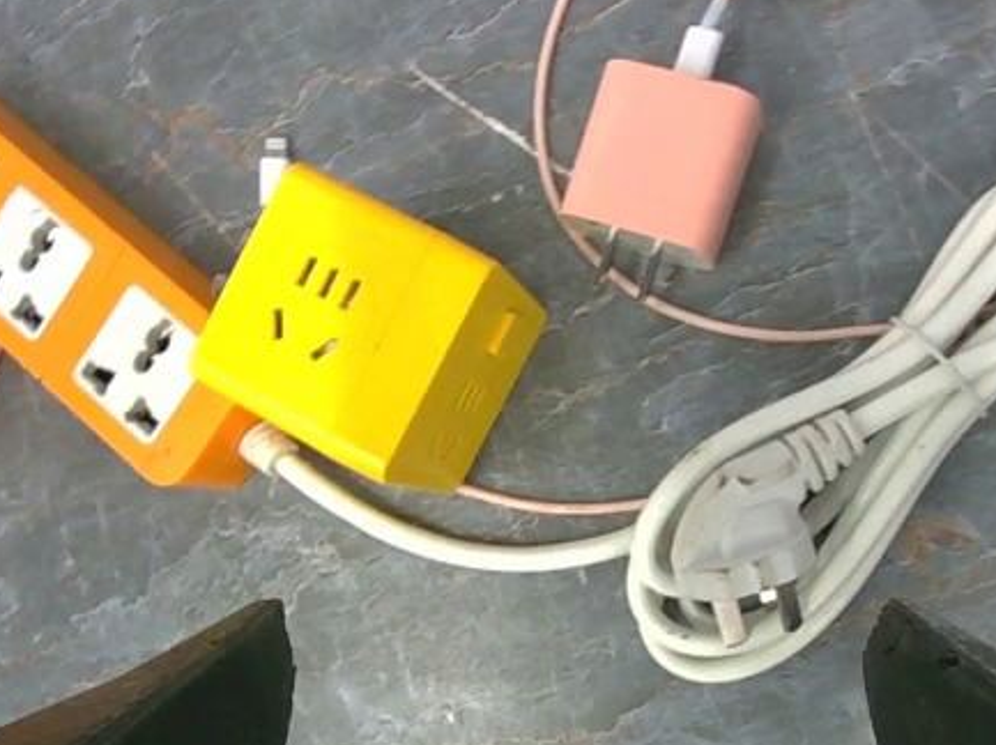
[request] Would tapping the orange socket strip from the right move it closer to the middle of the image?
[reply] no
[request] Is the orange socket strip the wrong answer to 'which is more to the left in this image, the orange socket strip or the yellow adapter?'
[reply] no
